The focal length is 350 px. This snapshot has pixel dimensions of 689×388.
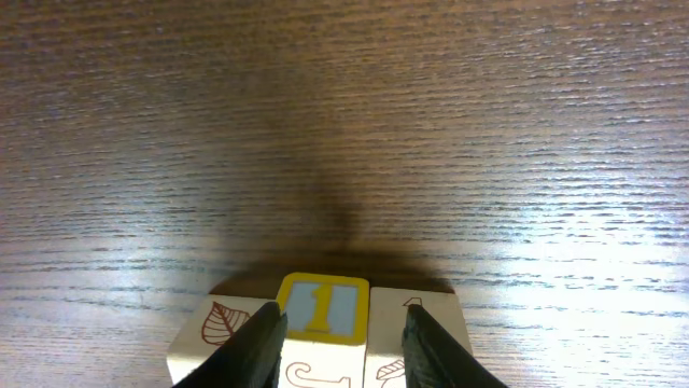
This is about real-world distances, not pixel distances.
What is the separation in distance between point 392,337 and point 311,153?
0.061 metres

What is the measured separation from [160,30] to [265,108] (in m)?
0.036

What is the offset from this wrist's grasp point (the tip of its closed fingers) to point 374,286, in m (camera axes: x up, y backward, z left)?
(0.001, -0.032, -0.012)

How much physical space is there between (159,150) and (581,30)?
127 millimetres

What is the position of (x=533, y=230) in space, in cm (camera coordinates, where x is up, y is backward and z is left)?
(-1.2, -11.1, -6.2)

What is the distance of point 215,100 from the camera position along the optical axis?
10.6cm

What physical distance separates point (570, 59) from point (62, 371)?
0.244 meters

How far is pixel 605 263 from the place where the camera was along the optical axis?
0.113m

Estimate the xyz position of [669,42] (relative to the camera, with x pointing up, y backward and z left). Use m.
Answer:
(0.038, -0.087, -0.082)

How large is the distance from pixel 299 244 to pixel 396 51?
2.75 inches

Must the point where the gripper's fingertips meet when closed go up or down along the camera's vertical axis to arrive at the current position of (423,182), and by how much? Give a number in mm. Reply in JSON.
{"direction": "up", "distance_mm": 38}

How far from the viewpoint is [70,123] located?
11.4 cm

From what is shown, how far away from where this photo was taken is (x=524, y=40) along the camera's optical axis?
9.0 centimetres

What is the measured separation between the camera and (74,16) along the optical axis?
0.101 meters

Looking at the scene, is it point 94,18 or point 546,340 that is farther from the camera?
point 546,340

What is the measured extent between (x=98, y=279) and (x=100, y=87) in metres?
0.080

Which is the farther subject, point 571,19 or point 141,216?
point 141,216

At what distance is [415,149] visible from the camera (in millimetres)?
105

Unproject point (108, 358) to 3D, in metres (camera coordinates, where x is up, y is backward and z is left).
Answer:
(-0.077, -0.161, 0.109)

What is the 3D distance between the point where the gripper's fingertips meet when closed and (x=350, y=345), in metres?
0.008

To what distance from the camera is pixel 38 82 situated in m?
0.110

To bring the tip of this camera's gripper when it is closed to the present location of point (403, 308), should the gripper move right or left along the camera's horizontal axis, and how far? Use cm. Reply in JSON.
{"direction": "right", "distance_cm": 2.0}

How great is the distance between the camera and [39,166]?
123mm

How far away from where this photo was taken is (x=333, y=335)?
9.9 cm

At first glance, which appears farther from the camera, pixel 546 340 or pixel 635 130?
pixel 546 340
